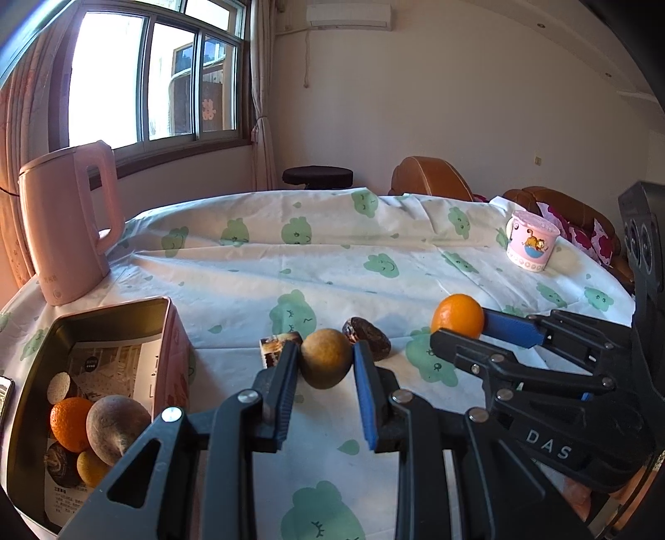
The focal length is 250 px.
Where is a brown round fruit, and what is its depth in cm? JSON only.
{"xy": [326, 357], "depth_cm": 10.8}
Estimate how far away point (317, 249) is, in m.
0.348
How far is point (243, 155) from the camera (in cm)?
191.4
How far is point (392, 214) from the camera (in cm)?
38.2
